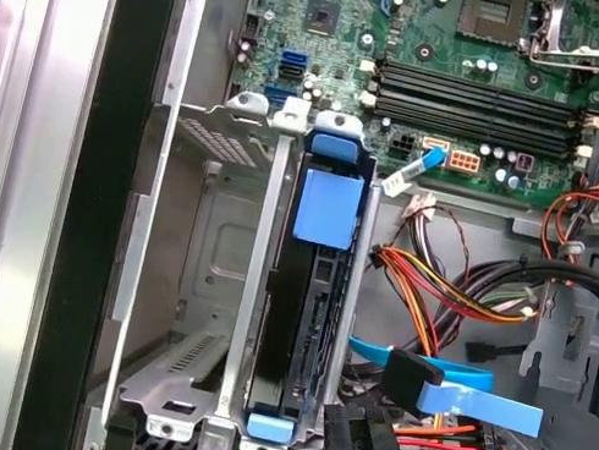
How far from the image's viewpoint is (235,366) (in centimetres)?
18.3

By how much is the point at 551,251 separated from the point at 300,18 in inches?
9.05

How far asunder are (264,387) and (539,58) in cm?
28.1

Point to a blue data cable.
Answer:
(449,383)

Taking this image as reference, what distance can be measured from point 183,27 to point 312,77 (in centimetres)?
15.9

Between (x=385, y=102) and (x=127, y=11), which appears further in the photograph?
(x=385, y=102)

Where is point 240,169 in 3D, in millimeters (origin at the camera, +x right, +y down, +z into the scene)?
(-40, -37, 332)

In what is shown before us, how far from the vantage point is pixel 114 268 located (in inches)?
6.59

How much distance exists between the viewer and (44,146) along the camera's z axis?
13.53 inches

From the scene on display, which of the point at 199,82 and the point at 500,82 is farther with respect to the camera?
the point at 500,82

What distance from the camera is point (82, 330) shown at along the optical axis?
0.164 metres

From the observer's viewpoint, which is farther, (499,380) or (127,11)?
(499,380)

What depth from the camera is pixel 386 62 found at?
1.033 feet

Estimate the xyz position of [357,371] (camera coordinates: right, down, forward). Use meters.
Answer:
(0.032, 0.081, 0.265)

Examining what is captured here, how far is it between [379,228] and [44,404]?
223 mm

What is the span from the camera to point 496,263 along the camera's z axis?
28.6cm

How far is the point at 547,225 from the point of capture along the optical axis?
301 mm

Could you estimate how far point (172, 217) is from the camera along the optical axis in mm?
278

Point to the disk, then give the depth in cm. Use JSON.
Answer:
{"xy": [308, 309], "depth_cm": 18.3}
